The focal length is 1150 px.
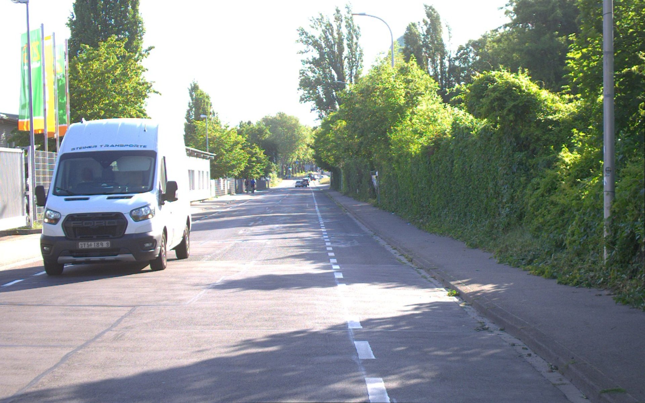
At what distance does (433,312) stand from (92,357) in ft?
15.7

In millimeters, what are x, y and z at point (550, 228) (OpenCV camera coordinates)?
(3975, 533, 19885)

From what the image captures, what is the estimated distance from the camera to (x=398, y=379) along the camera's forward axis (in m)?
9.01

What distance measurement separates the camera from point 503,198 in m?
23.9

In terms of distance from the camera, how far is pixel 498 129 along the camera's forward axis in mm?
25303

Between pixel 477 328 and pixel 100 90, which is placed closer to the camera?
pixel 477 328

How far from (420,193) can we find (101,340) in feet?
100

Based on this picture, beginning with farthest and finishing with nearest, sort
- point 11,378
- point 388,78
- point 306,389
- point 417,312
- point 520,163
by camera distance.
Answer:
point 388,78, point 520,163, point 417,312, point 11,378, point 306,389

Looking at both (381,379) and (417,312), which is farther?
(417,312)

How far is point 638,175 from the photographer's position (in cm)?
1559

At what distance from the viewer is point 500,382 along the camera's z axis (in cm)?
899

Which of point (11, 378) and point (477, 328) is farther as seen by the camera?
point (477, 328)

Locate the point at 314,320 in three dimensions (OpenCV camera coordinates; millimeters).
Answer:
(-62, 1364, 12866)

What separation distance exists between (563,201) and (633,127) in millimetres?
3321

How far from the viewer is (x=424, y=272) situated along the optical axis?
20.0 metres

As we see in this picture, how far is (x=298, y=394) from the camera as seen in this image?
846cm

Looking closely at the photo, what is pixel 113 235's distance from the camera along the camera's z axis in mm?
19280

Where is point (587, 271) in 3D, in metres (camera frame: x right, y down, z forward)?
(3.68, 1.01, 15.81)

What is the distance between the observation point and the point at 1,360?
1020 cm

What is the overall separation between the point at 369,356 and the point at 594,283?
533 centimetres

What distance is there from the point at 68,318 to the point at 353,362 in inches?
189

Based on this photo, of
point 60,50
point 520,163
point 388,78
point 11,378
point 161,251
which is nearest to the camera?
point 11,378

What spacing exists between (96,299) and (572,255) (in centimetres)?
730
